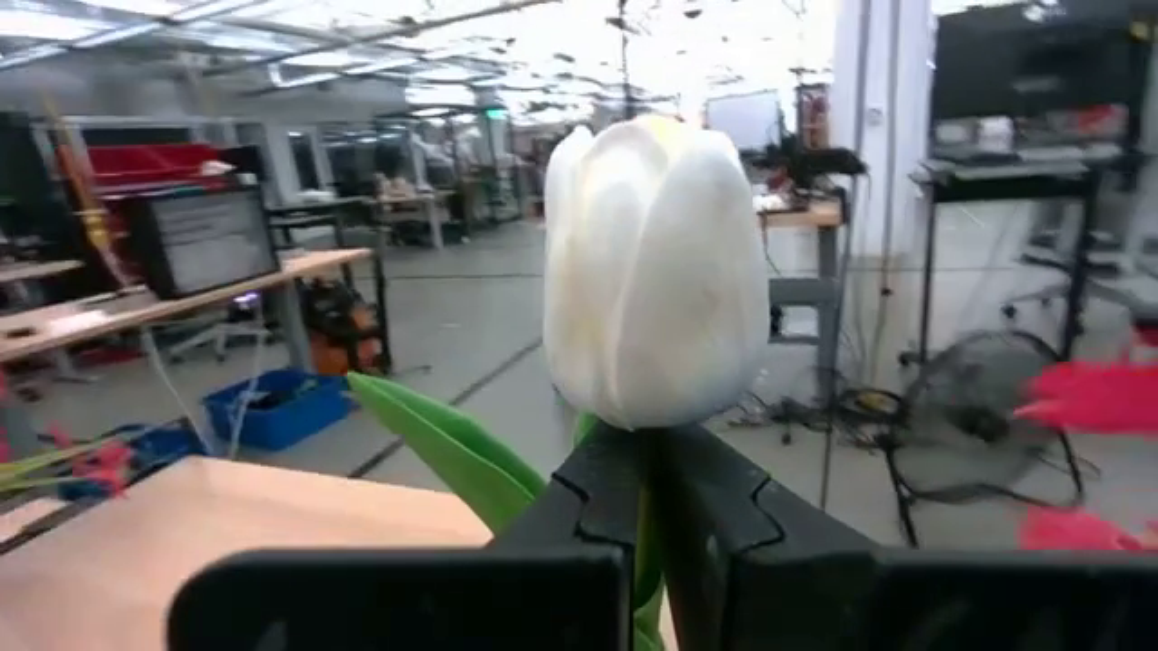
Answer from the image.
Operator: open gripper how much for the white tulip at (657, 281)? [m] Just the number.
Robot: 0.034
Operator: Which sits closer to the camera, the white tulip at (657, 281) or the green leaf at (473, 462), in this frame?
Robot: white tulip
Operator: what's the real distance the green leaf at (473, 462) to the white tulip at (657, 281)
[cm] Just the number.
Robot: 5.3
